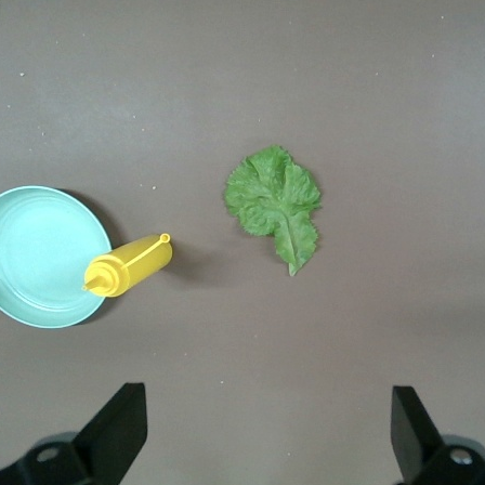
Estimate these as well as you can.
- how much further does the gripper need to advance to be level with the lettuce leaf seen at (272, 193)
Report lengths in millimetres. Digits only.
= 396
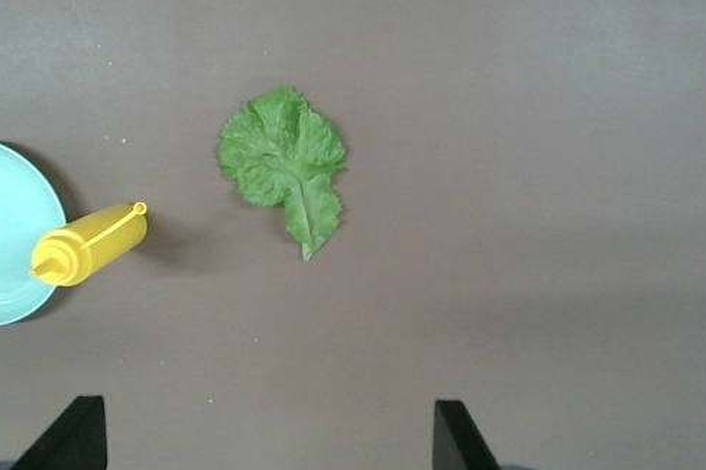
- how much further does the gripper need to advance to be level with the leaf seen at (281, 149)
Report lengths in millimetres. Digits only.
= 397
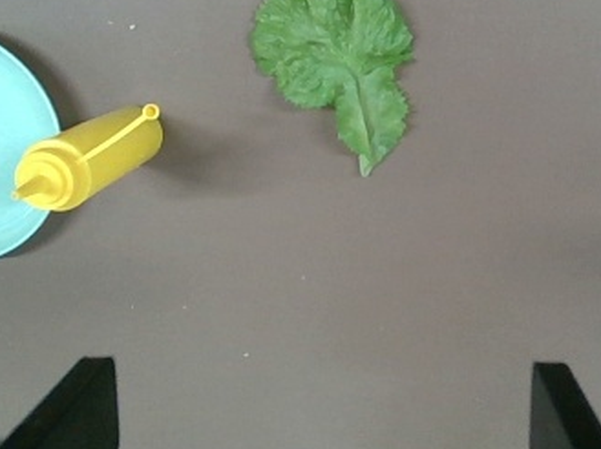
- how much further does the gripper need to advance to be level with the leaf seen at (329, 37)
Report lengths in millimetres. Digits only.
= 395
